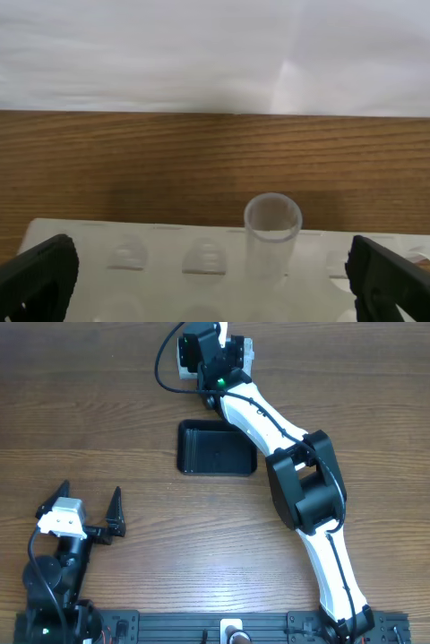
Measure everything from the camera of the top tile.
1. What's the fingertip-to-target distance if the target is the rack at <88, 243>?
It's 5.8 centimetres.
